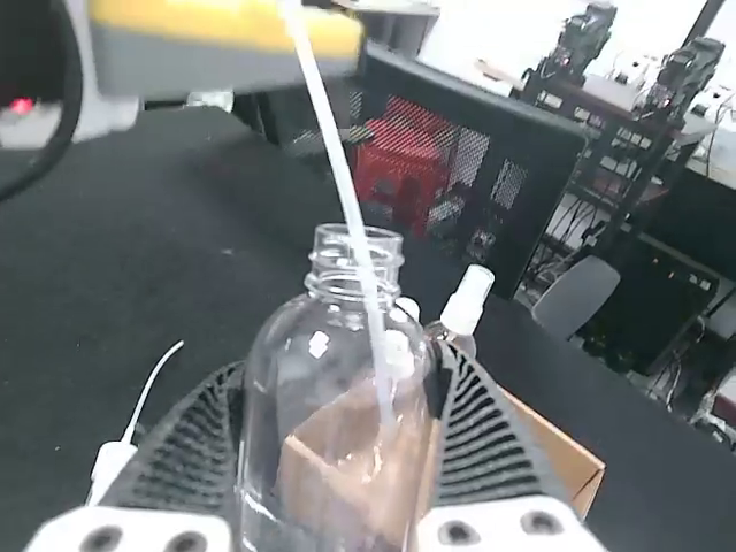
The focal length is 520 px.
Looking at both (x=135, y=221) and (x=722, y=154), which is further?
(x=722, y=154)

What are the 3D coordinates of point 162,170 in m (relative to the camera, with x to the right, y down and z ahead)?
(-0.217, -0.110, 0.571)

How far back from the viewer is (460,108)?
1.741 feet

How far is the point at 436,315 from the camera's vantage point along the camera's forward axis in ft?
1.575

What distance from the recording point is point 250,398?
11.1 cm

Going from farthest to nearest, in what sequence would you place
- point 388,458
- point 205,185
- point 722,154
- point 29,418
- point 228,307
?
point 722,154 → point 205,185 → point 228,307 → point 29,418 → point 388,458

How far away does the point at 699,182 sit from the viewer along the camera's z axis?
1628mm

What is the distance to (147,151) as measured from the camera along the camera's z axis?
595 millimetres

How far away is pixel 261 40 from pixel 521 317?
0.436 metres

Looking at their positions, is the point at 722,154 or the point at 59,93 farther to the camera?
the point at 722,154

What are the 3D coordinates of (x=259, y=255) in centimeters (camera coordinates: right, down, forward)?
(-9.6, -1.4, 49.0)

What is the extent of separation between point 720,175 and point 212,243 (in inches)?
64.65

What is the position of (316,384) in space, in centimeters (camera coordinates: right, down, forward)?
(-0.9, 2.3, 10.8)

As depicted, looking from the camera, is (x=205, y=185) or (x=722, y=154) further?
(x=722, y=154)

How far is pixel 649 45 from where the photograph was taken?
173.8 centimetres

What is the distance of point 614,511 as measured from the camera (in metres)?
0.361

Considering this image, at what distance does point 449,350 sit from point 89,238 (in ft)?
1.409

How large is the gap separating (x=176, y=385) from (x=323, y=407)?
285 mm

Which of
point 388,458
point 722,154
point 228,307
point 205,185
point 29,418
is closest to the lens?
point 388,458

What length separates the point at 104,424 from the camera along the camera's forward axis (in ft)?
1.077

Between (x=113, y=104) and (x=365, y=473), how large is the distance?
102 mm

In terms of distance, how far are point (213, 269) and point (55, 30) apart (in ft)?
1.179

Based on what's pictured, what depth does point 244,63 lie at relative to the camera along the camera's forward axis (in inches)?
4.85
